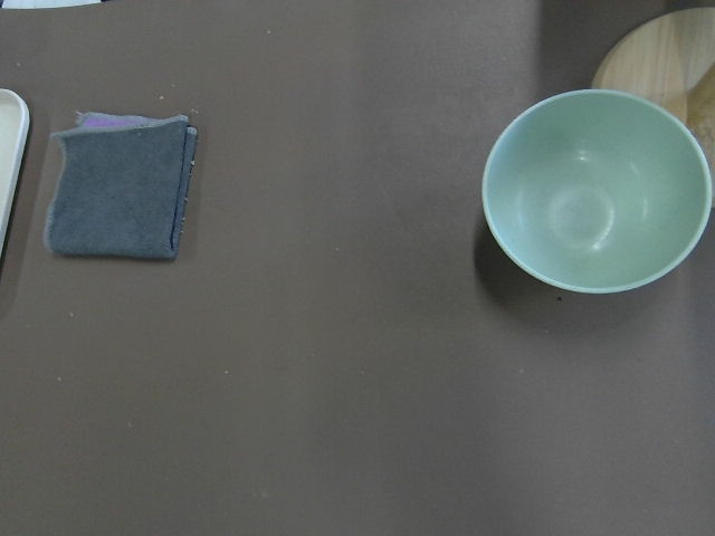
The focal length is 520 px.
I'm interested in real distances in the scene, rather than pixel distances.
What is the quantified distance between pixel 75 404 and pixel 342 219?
0.887ft

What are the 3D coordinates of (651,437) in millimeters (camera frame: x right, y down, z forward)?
(193, 113, 340)

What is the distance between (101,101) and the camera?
0.483 metres

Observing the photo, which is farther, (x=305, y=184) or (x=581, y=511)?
(x=305, y=184)

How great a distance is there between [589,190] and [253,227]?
0.852 feet

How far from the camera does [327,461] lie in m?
0.379

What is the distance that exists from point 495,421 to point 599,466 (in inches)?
2.81

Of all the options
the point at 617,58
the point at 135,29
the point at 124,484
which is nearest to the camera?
the point at 617,58

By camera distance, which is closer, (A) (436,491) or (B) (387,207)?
(A) (436,491)

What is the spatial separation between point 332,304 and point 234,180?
0.139m

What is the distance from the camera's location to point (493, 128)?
0.402 metres

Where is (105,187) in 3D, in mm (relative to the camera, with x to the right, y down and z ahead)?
(-222, -69, 452)

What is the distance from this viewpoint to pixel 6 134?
1.625ft

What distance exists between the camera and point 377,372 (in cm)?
38.4

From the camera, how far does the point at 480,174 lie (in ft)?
1.303

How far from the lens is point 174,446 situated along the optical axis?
404 millimetres

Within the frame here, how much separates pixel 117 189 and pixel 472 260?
0.307m

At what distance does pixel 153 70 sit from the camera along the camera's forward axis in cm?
47.7

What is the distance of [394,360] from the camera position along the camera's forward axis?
38.3 cm

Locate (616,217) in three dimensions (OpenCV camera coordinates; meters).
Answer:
(0.180, -0.034, 0.362)

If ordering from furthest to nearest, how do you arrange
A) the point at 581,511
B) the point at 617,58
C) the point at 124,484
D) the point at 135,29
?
the point at 135,29
the point at 124,484
the point at 617,58
the point at 581,511

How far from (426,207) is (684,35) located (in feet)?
0.735
